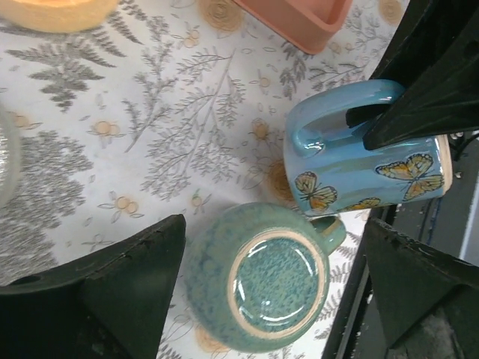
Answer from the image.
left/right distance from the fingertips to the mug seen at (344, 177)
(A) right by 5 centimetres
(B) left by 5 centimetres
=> A
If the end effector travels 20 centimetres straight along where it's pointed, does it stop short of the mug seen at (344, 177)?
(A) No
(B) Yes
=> A
